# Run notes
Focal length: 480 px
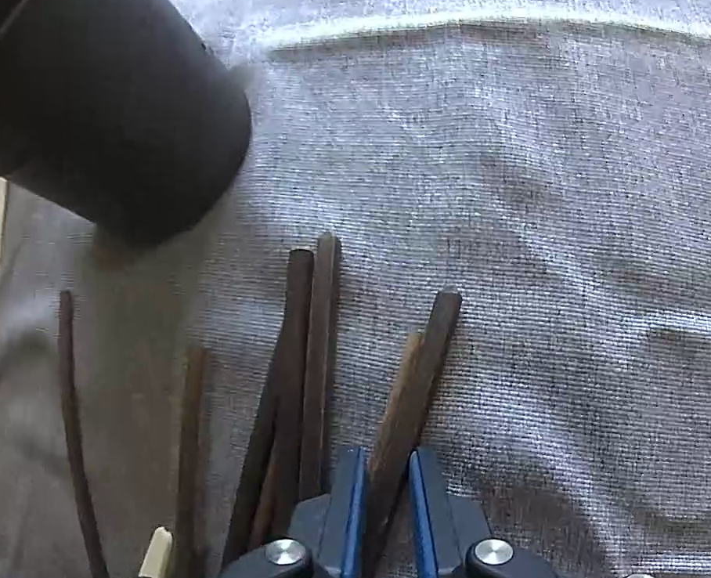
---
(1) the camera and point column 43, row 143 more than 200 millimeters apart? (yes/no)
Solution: No.
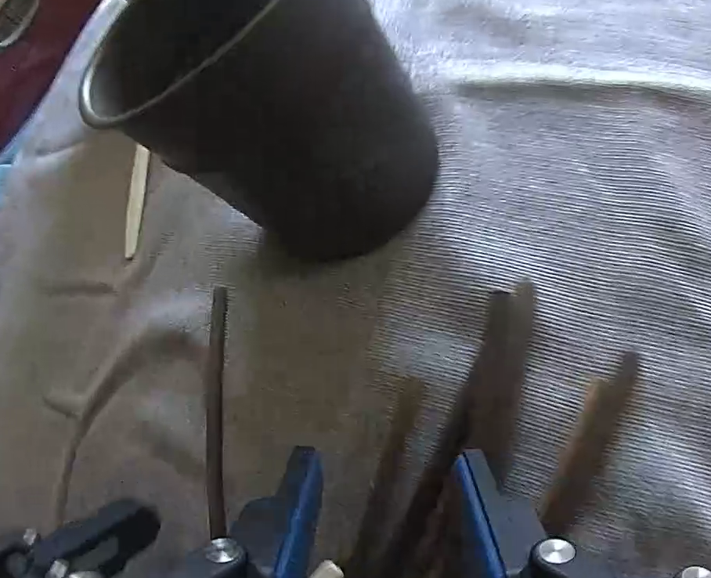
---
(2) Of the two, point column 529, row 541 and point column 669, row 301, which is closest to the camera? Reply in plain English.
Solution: point column 529, row 541
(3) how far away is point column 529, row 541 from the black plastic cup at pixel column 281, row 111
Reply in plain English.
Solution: Roughly 107 millimeters.
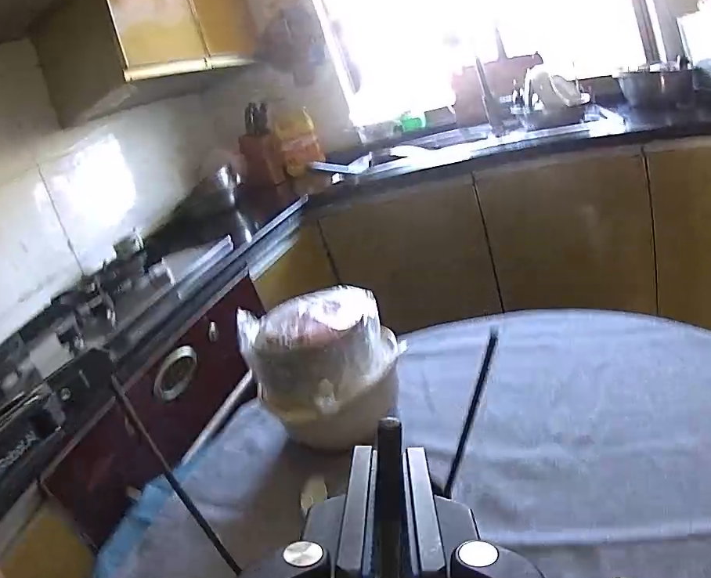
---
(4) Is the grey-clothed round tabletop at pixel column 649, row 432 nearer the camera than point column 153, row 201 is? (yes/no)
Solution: Yes.
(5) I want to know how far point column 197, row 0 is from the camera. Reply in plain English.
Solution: Maybe 1303 millimeters.
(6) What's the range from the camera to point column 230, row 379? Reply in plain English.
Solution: Roughly 853 millimeters.
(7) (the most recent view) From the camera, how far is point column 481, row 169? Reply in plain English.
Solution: Maybe 1098 millimeters.
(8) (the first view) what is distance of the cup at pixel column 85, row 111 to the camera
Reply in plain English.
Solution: Depth: 104 millimeters.
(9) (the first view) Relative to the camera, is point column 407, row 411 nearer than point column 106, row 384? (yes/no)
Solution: Yes.
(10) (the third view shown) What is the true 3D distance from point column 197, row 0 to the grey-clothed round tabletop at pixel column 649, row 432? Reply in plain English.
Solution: Roughly 1629 millimeters.
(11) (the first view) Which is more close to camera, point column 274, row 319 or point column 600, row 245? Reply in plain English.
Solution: Closer: point column 600, row 245
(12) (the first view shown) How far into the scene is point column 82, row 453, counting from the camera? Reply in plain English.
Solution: 160 millimeters from the camera.
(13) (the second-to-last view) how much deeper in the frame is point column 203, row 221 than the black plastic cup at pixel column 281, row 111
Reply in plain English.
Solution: 111 millimeters.
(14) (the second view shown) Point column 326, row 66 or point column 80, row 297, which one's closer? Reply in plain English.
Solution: Point column 326, row 66 is closer to the camera.
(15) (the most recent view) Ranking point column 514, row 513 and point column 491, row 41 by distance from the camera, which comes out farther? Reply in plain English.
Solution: Point column 491, row 41 is the farther one.
